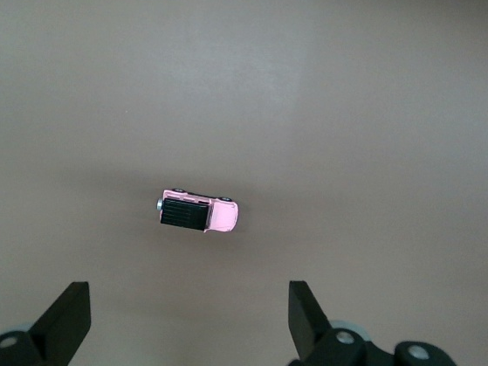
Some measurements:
Give the along-axis distance from the fingertip plane to the pink jeep toy at 184,209.
Options: 869 millimeters | 561 millimeters | 233 millimeters | 362 millimeters
362 millimeters
Does the pink jeep toy at 184,209 sit on the left-hand side of the gripper in this picture?
Options: Yes | No
Yes
